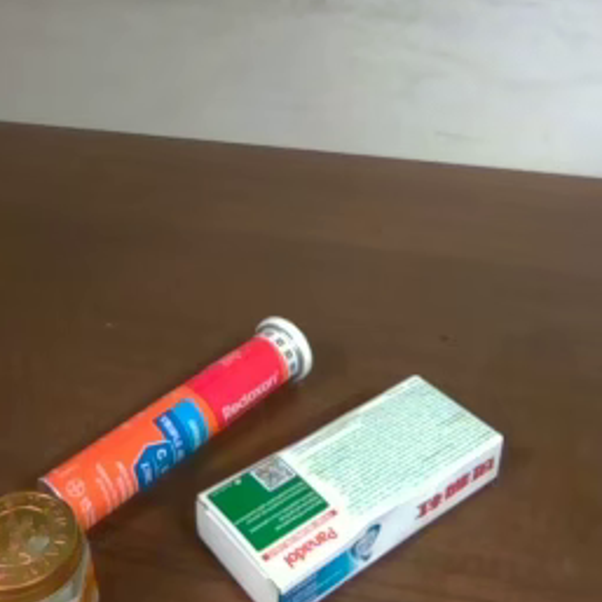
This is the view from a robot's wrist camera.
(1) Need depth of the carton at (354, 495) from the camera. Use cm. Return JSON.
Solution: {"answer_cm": 28.5}
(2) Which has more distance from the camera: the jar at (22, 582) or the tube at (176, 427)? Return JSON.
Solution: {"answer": "tube"}
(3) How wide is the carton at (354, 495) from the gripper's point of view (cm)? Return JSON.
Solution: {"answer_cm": 5.2}
